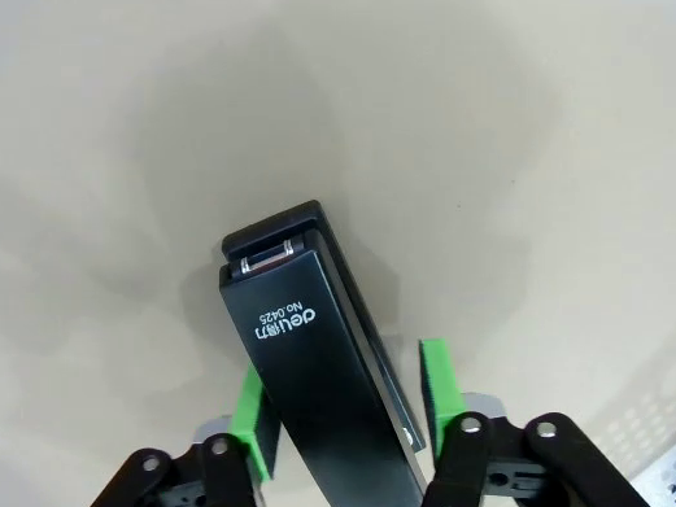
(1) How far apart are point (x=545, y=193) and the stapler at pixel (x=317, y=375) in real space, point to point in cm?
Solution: about 9.8 centimetres
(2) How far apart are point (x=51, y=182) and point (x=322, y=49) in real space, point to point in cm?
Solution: about 9.6 centimetres
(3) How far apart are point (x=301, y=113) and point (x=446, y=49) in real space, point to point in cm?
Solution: about 4.7 centimetres
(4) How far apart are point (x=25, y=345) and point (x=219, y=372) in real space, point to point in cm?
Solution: about 8.3 centimetres
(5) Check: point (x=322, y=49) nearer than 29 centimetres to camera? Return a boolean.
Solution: true
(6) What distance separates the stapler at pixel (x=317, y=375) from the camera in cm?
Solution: about 11.1 centimetres
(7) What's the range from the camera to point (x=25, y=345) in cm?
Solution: about 15.9 centimetres
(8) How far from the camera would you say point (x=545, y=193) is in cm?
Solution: about 14.9 centimetres
